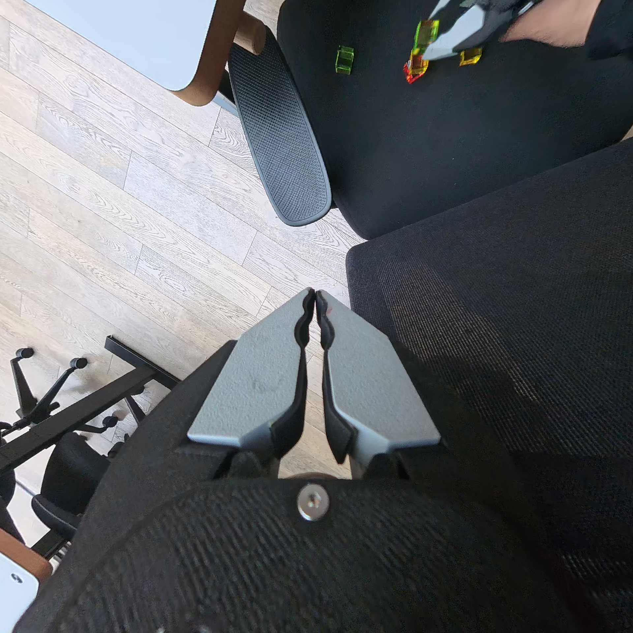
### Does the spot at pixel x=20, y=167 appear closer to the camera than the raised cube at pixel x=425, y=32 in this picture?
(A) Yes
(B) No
B

